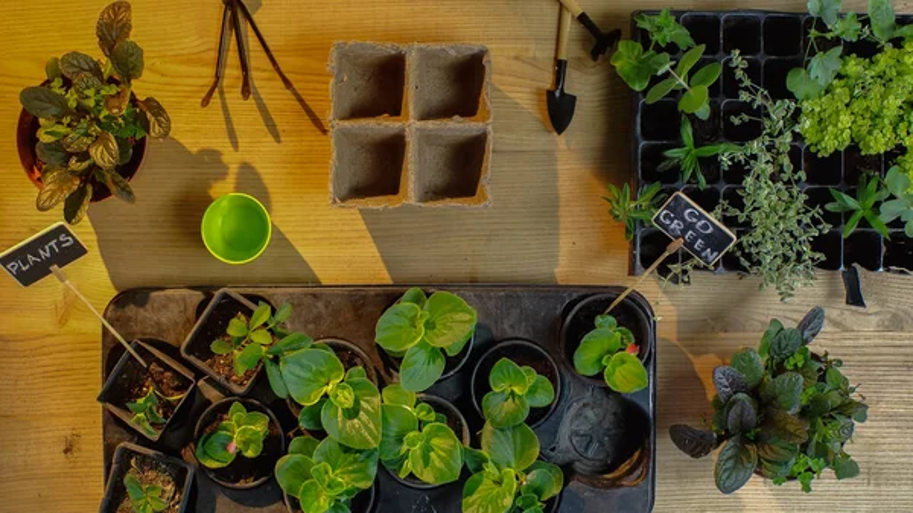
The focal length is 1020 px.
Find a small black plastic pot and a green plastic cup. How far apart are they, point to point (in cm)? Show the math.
Small black plastic pot: pixel (215, 331), depth: about 91.6 cm
Green plastic cup: pixel (236, 229), depth: about 93.1 cm
Gap across the image: about 9.3 cm
Depth gap = 93.1 - 91.6 = 1.5 cm
Total distance = sqrt(gap across the image^2 + depth gap^2) = sqrt(9.3^2 + 1.5^2) = 9.4 cm
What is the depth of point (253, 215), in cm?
93.0
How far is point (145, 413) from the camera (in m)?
0.884
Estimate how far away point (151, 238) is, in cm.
95.3
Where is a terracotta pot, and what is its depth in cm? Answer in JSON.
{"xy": [32, 159], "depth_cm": 91.7}
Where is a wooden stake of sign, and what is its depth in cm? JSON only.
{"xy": [96, 312], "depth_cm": 88.3}
